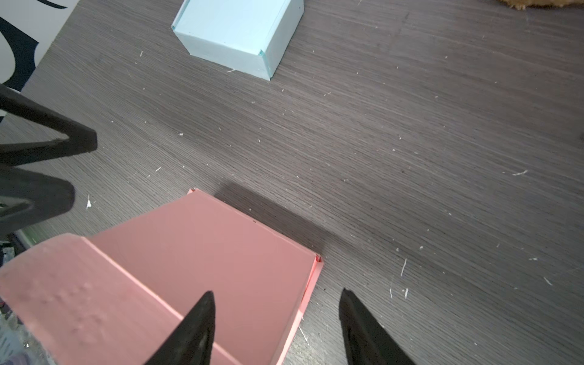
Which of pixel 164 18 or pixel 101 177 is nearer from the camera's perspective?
pixel 101 177

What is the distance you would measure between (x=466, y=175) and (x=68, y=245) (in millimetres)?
331

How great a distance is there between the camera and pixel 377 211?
8.45 inches

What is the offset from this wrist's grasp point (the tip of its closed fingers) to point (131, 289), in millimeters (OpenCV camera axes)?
(-84, 6, 23)

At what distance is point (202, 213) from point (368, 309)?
0.160 m

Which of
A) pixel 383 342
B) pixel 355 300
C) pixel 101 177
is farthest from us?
pixel 101 177

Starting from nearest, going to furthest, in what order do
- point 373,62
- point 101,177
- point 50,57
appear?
point 373,62
point 101,177
point 50,57

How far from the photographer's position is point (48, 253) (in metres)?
0.123

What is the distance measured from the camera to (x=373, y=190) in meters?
0.220

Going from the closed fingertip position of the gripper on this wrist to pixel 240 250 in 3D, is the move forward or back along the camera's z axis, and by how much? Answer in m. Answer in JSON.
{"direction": "forward", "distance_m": 0.075}

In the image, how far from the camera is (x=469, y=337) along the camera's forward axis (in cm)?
17.8

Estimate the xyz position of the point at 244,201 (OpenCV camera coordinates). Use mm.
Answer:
(-43, 20, 253)

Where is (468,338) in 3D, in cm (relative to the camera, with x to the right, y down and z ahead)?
(16.6, 12.6, 17.8)

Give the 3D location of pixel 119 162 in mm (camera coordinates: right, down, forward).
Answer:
(-245, -32, 314)

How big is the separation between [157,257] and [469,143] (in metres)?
0.297

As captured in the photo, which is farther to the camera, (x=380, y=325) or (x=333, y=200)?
(x=333, y=200)

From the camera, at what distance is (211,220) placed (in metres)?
0.190

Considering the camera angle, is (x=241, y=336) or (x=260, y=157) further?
(x=260, y=157)

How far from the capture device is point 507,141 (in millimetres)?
199

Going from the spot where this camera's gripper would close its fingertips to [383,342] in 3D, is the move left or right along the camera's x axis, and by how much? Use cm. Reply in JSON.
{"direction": "right", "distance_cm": 3.6}

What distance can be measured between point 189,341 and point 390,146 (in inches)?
9.25

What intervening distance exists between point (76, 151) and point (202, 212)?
0.103 m

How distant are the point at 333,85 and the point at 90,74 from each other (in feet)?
1.426

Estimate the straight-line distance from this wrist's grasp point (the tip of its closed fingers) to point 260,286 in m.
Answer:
0.055

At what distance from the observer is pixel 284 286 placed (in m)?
0.150

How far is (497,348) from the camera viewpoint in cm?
17.2

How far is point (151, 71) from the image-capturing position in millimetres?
335
